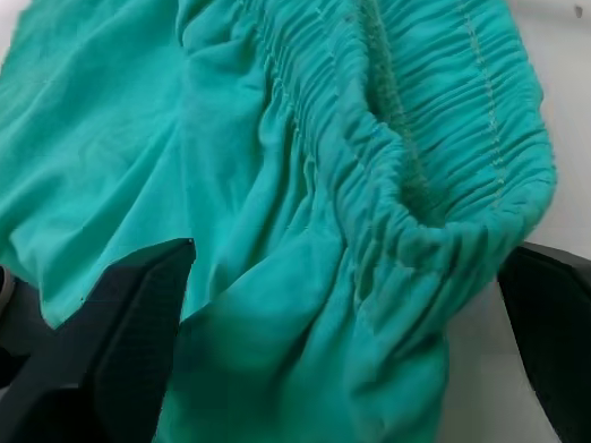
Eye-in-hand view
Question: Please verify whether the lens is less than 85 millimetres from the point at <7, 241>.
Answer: No.

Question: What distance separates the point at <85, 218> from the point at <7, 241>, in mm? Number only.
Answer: 35

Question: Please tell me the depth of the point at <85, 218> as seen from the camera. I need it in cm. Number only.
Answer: 13.4

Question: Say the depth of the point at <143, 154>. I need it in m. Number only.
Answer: 0.135

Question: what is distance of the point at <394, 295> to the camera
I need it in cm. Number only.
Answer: 7.0

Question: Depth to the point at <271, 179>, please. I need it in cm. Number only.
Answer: 10.7

